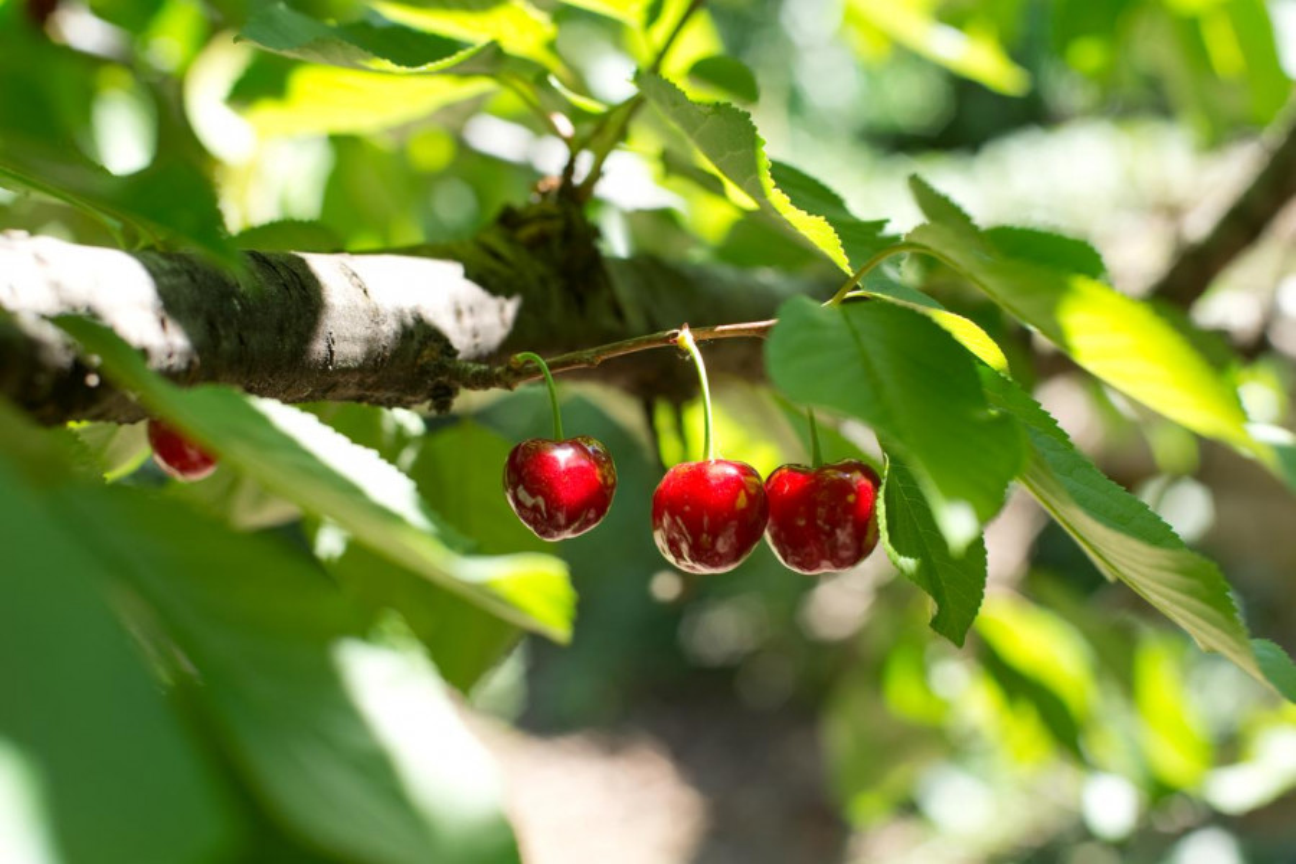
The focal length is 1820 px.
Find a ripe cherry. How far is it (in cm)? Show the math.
Pixel: (559, 477)
Endpoints: (536, 354), (569, 536)
Size in pixels = √((569 - 536)² + (536 - 354)²) = 185 px
Real size ≈ 3.9 cm
Depth = focal length × real size / size in pixels = 1820 × 3.9 / 185 = 38.4 cm
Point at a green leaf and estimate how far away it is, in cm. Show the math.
Pixel: (339, 486)
Endpoints: (58, 321), (568, 619)
Size in pixels = √((568 - 58)² + (619 - 321)²) = 591 px
Real size ≈ 9.0 cm
Depth = focal length × real size / size in pixels = 1820 × 9.0 / 591 = 27.7 cm
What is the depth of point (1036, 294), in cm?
32.3
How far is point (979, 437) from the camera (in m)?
0.303
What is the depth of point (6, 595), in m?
0.238
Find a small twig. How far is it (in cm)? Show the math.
Pixel: (615, 350)
Endpoints: (468, 385), (776, 321)
Size in pixels = √((776 - 468)² + (385 - 321)²) = 315 px
Real size ≈ 6.5 cm
Depth = focal length × real size / size in pixels = 1820 × 6.5 / 315 = 37.6 cm
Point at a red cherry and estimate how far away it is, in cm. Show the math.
Pixel: (709, 514)
Endpoints: (661, 553), (758, 474)
Size in pixels = √((758 - 661)² + (553 - 474)²) = 125 px
Real size ≈ 2.6 cm
Depth = focal length × real size / size in pixels = 1820 × 2.6 / 125 = 37.9 cm
